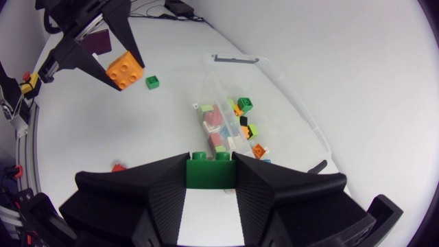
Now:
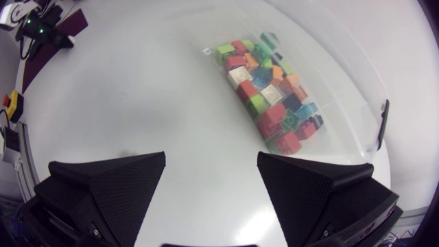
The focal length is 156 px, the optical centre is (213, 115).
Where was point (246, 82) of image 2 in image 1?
[215, 134]
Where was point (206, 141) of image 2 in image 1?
hidden
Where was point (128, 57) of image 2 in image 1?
[137, 94]
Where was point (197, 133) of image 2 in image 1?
hidden
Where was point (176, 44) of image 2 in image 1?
[174, 94]
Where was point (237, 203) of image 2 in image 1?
[189, 219]
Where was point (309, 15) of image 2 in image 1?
[292, 83]
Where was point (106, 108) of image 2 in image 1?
[112, 126]
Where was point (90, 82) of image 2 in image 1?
[103, 101]
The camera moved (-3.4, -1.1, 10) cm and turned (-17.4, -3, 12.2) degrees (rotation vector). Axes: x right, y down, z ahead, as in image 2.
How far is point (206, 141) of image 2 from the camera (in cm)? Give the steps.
In image 1: hidden, so can't triangulate
Depth ~ 24.6 cm
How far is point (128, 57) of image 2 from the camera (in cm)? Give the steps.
In image 1: (137, 94)
Lens distortion: too large to triangulate
Depth ~ 28.3 cm
